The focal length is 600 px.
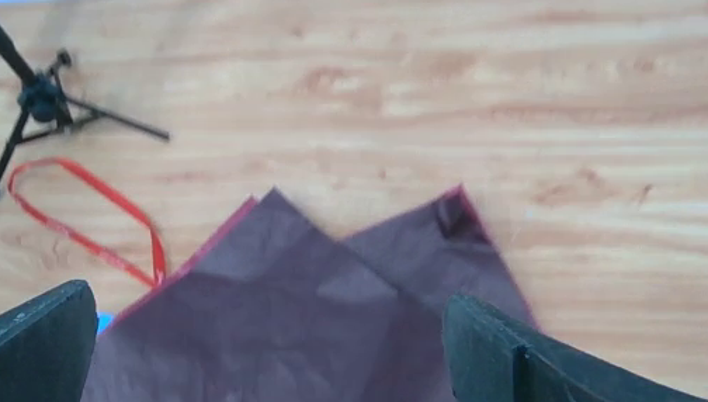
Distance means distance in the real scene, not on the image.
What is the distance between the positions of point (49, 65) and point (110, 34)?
75 millimetres

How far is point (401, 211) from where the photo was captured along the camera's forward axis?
49.2 centimetres

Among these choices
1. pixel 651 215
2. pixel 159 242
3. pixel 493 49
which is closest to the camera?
pixel 651 215

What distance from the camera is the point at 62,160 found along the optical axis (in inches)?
22.17

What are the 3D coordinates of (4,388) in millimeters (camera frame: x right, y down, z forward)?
(-60, 32, 96)

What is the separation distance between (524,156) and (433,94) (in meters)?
0.10

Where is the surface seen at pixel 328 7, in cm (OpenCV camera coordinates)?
(-2.8, -19.8, 62.7)

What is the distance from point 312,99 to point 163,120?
14.8cm

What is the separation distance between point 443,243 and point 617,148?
16.5cm

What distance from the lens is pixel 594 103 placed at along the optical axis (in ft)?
1.72

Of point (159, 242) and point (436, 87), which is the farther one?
point (436, 87)

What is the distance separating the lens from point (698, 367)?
1.338 ft

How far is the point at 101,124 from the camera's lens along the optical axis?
0.58 meters

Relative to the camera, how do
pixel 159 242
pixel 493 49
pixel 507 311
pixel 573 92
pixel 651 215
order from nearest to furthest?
pixel 507 311, pixel 651 215, pixel 159 242, pixel 573 92, pixel 493 49

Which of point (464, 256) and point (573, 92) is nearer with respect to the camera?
point (464, 256)

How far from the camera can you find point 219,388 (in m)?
0.42

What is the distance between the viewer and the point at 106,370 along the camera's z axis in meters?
0.42

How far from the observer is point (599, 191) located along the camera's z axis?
48.2cm

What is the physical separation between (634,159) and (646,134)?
2.7 cm

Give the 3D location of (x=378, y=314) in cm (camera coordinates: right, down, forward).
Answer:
(1.7, 8.2, 43.6)

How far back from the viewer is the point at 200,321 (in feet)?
1.47

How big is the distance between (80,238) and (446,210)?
317 millimetres

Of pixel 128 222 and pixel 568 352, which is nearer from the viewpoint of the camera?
pixel 568 352
